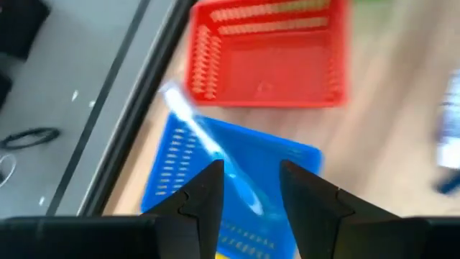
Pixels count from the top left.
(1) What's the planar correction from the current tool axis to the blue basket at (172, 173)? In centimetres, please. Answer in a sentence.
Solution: You'd move 7.7 cm left and 7.7 cm down.
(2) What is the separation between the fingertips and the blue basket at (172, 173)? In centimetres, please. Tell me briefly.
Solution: Close to 17.1 cm.
